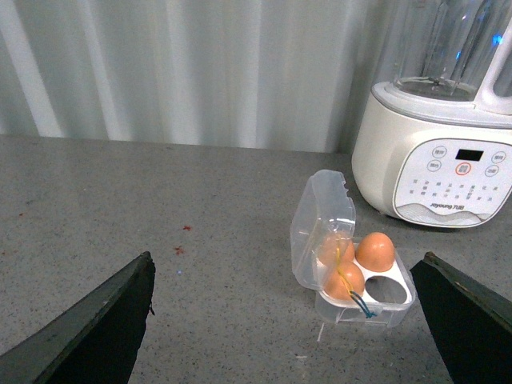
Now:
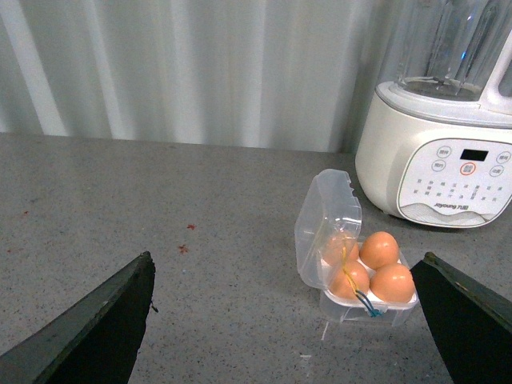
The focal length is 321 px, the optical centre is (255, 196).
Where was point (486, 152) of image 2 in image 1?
[481, 152]
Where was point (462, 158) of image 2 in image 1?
[457, 158]
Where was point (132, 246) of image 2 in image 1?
[127, 247]
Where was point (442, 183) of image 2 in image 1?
[438, 183]
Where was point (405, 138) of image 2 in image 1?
[400, 138]
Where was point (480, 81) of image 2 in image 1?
[475, 81]
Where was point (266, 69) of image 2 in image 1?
[262, 69]
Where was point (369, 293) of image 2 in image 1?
[364, 294]
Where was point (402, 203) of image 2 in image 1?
[398, 203]
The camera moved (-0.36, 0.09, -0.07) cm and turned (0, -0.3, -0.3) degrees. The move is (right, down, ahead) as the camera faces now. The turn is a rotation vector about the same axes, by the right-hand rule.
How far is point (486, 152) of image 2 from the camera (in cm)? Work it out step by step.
Match in image 1: (481, 152)
Lens distortion: small
Corrected for the turn = (481, 152) rotated by (0, 0.3, 0.3) degrees = (484, 153)
Shift in x = 484 - 486 = -2 px, too small to triangulate
Depth ≈ 39.2 cm
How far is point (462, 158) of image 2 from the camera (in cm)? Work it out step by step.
Match in image 1: (457, 158)
Lens distortion: small
Corrected for the turn = (457, 158) rotated by (0, 0.3, 0.3) degrees = (460, 159)
Shift in x = 460 - 462 = -2 px, too small to triangulate
Depth ≈ 40.0 cm
